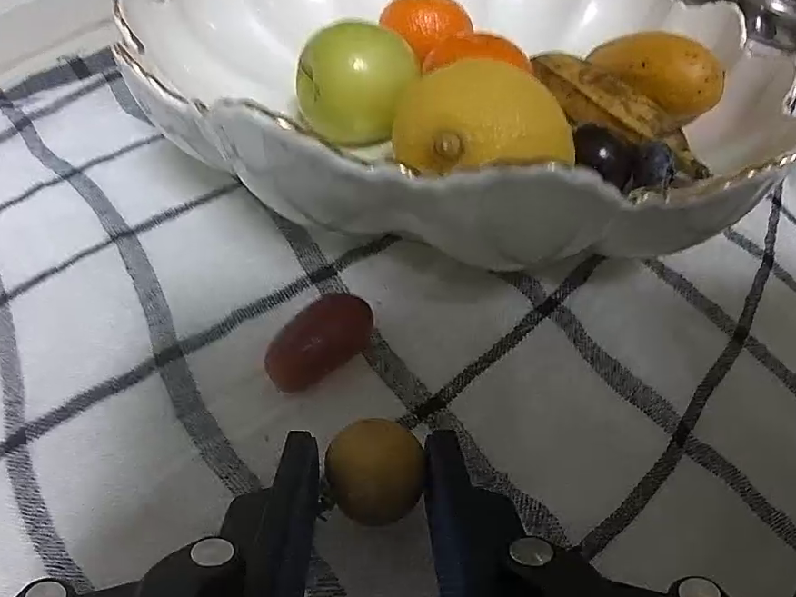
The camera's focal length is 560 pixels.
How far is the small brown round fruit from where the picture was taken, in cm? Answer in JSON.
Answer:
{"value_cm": 11.0}
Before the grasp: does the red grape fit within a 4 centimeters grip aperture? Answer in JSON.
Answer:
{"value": true}
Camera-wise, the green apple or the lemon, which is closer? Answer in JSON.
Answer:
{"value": "lemon"}
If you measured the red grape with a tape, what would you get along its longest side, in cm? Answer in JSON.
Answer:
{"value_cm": 3.4}
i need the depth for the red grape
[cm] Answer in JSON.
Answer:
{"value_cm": 14.8}
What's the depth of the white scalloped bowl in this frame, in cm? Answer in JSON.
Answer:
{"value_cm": 12.9}
